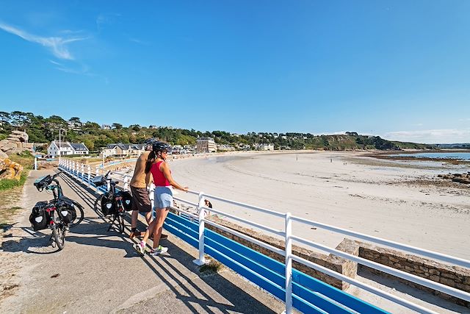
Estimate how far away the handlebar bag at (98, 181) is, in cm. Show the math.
Endpoints: (91, 181), (105, 181)
Real size ≈ 37.1 cm
Apparent size = 105 − 91 = 14 px
Focal length ≈ 240 px
Depth = focal length × real size ÷ apparent size = 240 × 37.1 ÷ 14 = 636.0 cm
